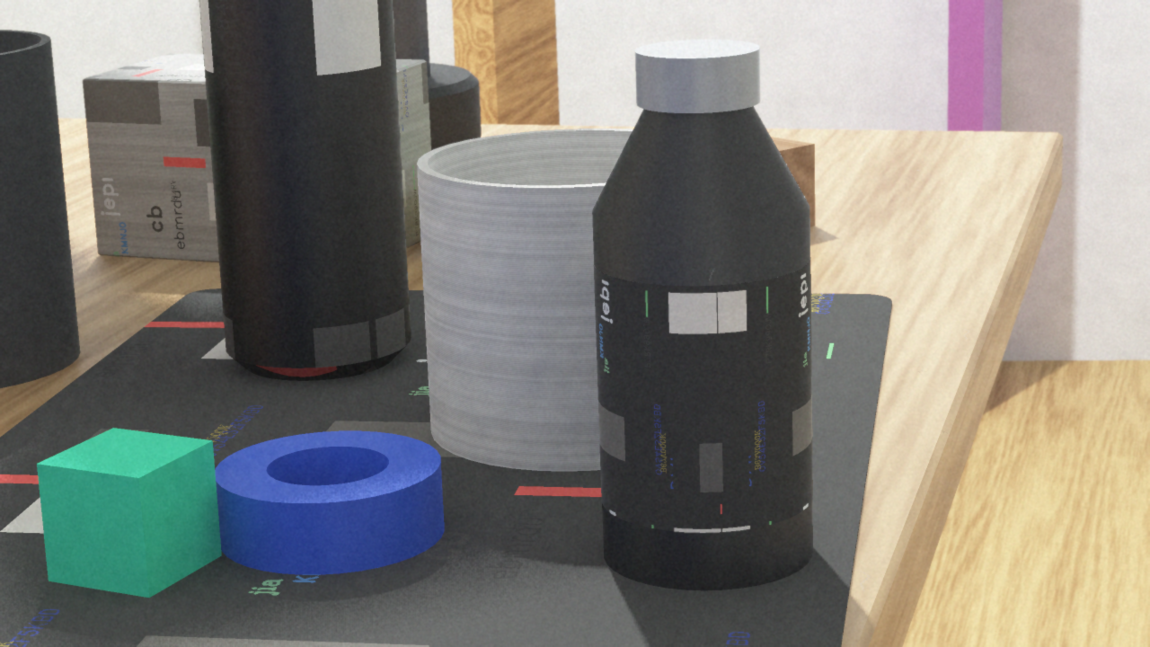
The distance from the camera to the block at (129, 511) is 570mm.
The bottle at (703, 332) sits 549mm from the camera.
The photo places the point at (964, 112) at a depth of 3151mm.
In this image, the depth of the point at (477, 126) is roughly 1139mm.
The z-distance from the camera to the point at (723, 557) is 563mm.
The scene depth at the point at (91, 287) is 893mm.
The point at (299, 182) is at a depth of 731mm.
